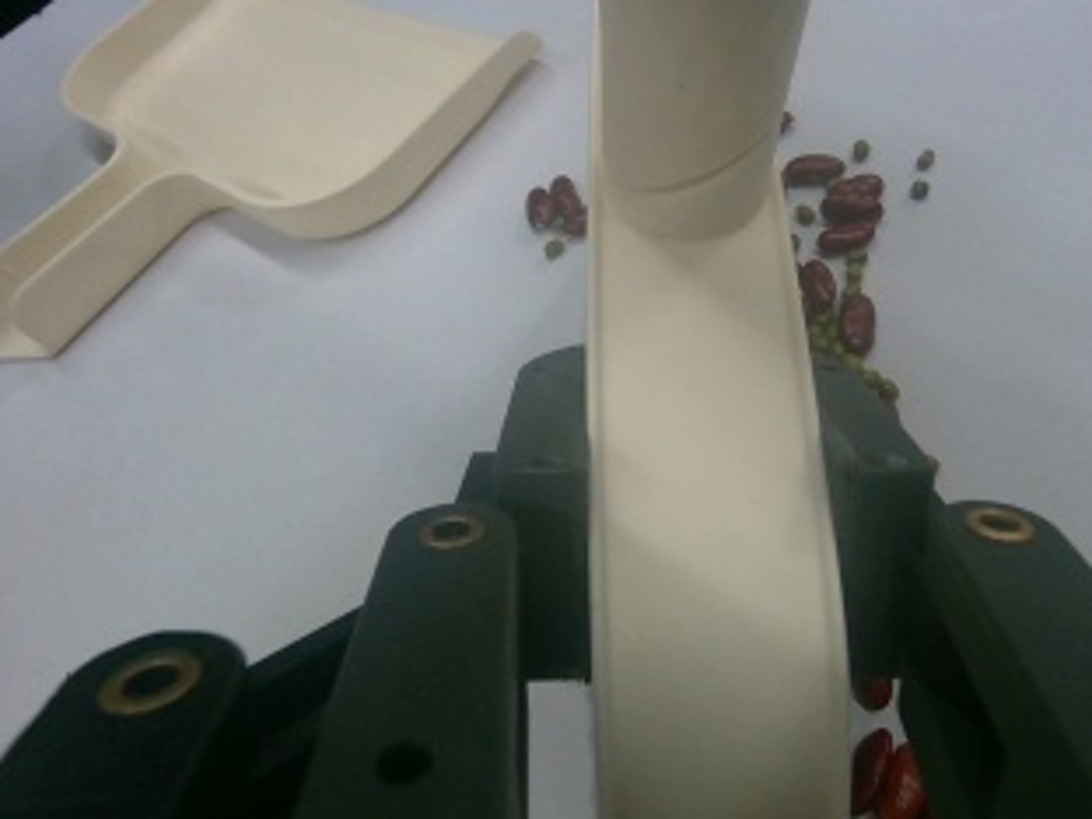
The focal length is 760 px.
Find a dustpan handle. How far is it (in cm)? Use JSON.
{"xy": [22, 306], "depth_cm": 22.5}
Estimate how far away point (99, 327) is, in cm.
24.1
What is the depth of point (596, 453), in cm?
8.4
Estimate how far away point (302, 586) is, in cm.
18.0
